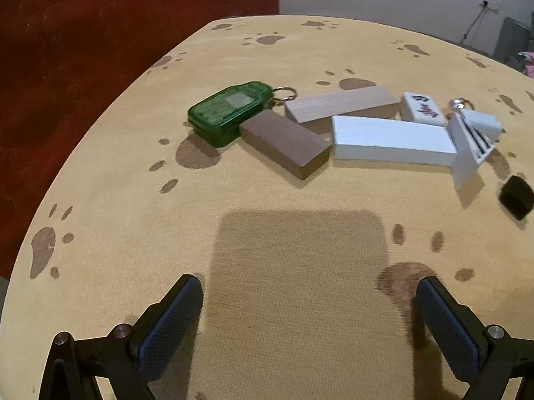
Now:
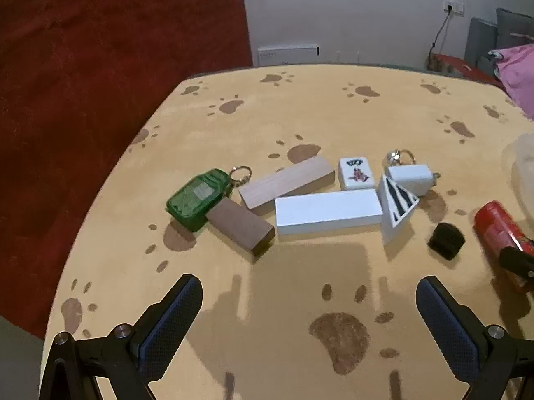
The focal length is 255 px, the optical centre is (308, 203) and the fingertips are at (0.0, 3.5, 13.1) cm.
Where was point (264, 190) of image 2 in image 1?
[319, 107]
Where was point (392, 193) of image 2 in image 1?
[469, 132]
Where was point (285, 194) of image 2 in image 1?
[345, 113]
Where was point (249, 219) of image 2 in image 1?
[299, 133]
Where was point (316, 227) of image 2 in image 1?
[382, 154]
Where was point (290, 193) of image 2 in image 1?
[350, 113]
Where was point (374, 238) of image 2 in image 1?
[444, 181]
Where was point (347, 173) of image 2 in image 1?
[414, 106]
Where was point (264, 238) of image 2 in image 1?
[321, 156]
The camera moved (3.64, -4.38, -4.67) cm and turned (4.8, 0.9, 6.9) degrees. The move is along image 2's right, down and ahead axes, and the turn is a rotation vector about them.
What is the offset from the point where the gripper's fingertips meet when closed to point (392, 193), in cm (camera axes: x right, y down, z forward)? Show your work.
In image 1: (469, 132)
Lens distortion: too large to triangulate
Depth ~ 20.4 cm
Right of the camera ~ 7.0 cm
Down from the camera ~ -0.8 cm
Offset = (right, down, depth) - fingertips = (7.0, -0.8, 20.4) - (0.0, 3.5, 13.1) = (7.0, -4.3, 7.3) cm
Between the fingers? no
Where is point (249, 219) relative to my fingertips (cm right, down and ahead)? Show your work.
In image 1: (299, 133)
Lens distortion: small
Without the rotation = (299, 133) rotated by (-4.8, -0.9, -6.9) degrees = (288, 157)
Parallax in y = 157 - 219 = -62 px
Pixels from centre = 157 - 203 = -46 px
Depth = (focal length * move down - pixels from centre * move ahead) / parallax = (255 * (-4.38) - (-46) * (-4.67)) / (-62) = (-1116.9 - 214.82) / (-62) = -1331.72 / (-62) = 21.5 cm
Right of the camera = (x - centre x) * depth / focal length = (249 - 308) * 21.5 / 255 = -5.0 cm
Down from the camera = (y - centre y) * depth / focal length = (219 - 203) * 21.5 / 255 = 1.3 cm
Offset = (right, down, depth) - fingertips = (-5.0, 1.3, 21.5) - (0.0, 3.5, 13.1) = (-5.0, -2.2, 8.4) cm
Between the fingers? no
